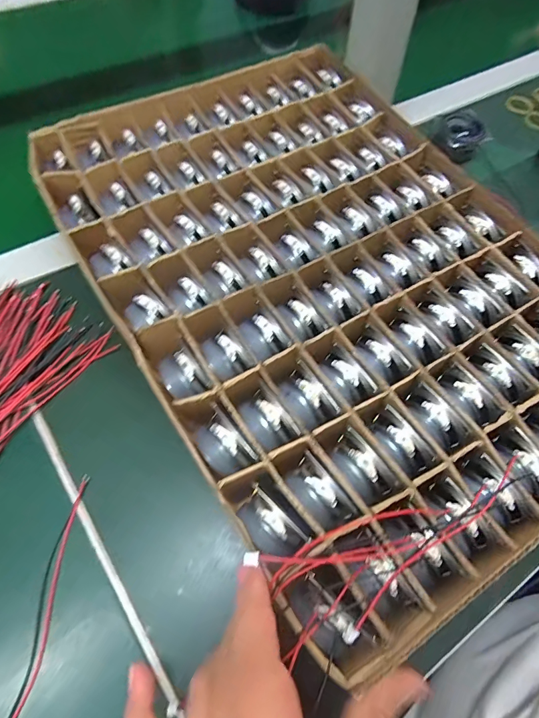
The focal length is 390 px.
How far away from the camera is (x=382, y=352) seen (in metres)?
0.26

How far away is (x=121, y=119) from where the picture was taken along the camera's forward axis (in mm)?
371

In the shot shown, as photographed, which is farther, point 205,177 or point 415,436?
point 205,177

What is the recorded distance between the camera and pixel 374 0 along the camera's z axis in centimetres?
41.8

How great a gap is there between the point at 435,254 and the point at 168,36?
0.62 meters

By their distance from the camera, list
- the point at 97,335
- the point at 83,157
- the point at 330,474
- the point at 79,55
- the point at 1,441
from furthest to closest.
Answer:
the point at 79,55, the point at 83,157, the point at 97,335, the point at 1,441, the point at 330,474

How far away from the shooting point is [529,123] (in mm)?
478

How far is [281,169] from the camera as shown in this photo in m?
0.34

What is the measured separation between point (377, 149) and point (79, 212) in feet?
0.81

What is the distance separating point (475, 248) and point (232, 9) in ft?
1.77

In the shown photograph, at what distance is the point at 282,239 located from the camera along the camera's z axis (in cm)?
30.6

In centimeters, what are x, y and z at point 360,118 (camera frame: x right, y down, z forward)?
(8.8, -21.7, 38.4)

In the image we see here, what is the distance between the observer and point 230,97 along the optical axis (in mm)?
392

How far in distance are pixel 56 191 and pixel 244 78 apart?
202 mm

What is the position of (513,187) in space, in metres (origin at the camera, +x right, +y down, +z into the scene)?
(0.262, -0.177, 0.419)

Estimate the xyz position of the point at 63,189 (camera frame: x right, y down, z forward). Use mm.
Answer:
(-156, -125, 329)

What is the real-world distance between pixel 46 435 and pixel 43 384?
0.136 feet

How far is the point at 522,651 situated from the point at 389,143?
0.42 m

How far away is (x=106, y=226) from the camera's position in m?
0.30

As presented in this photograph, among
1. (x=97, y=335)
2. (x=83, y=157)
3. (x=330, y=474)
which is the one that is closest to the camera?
(x=330, y=474)

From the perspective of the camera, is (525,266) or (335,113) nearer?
(525,266)

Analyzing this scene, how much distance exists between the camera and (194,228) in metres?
0.31

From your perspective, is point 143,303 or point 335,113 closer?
point 143,303
